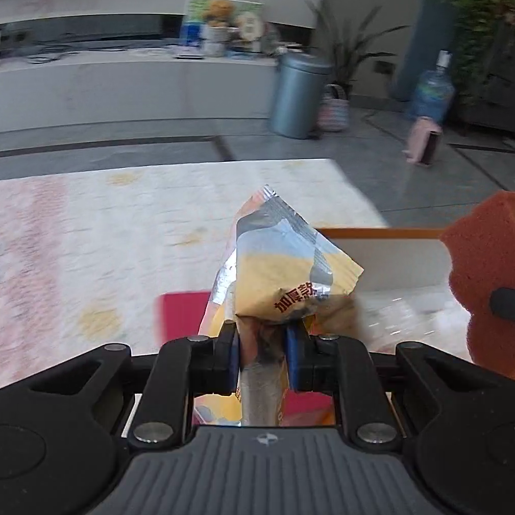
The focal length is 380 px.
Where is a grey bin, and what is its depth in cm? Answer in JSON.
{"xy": [303, 75], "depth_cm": 164.0}
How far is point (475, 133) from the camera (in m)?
2.672
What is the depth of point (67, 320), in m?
0.383
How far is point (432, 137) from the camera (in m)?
1.759
